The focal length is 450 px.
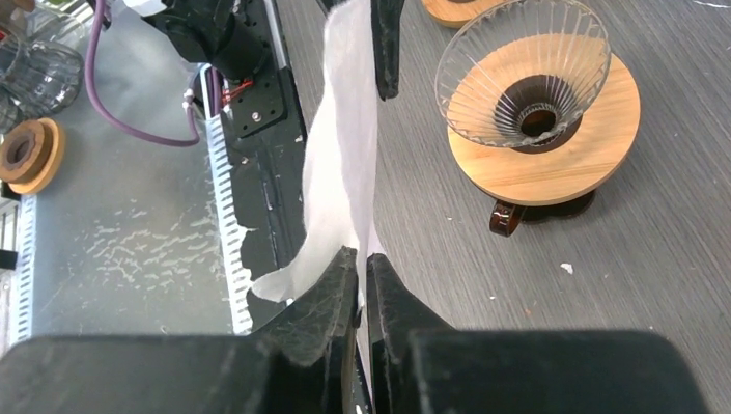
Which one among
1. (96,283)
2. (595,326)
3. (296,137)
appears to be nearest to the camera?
(595,326)

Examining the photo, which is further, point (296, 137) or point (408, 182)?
point (296, 137)

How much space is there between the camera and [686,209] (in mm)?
325

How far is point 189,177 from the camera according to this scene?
0.56m

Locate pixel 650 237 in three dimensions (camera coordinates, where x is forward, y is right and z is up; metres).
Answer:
(0.330, 0.213, -0.022)

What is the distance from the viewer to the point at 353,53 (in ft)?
0.40

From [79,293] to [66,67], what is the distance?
0.35 meters

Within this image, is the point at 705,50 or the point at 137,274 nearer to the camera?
the point at 705,50

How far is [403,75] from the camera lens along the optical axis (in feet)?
1.52

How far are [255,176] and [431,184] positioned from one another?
20.7 cm

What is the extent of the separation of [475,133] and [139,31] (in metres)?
0.64

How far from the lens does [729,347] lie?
0.963ft

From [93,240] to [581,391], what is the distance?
2.256ft

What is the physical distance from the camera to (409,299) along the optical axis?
3.92 inches

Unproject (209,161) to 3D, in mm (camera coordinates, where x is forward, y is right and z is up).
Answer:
(546, -189, 56)

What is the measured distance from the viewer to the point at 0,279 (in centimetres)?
67.0

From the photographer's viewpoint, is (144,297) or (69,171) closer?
(144,297)

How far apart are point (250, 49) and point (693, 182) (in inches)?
17.82

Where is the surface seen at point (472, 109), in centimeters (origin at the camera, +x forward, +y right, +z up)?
(28.9, 6.9, 6.3)

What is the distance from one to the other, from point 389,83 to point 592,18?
166 mm

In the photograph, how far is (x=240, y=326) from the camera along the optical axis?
0.46 metres

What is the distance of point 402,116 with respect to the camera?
45.0 cm

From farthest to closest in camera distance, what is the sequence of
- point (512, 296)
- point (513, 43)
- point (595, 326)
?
point (512, 296)
point (595, 326)
point (513, 43)
